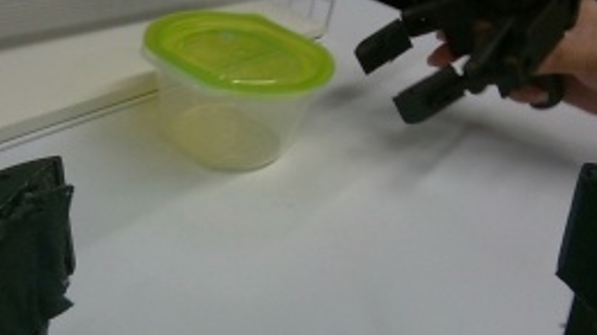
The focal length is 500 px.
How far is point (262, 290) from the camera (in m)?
0.222
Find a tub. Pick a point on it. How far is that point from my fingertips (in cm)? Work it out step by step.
Where the fingertips would meet: pixel (311, 194), depth: about 11.4 cm
Tub: pixel (237, 86), depth: about 24.3 cm
Ahead = object depth - fingertip depth = 24.3 - 11.4 = 12.9 cm
Right of the fingertips: about -2.5 cm
Down from the fingertips: about -4.4 cm
Distance = sqrt(ahead^2 + right^2 + down^2) = sqrt(12.9^2 + (-2.5)^2 + (-4.4)^2) = 13.9 cm
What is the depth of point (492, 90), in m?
0.481
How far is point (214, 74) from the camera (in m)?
0.248
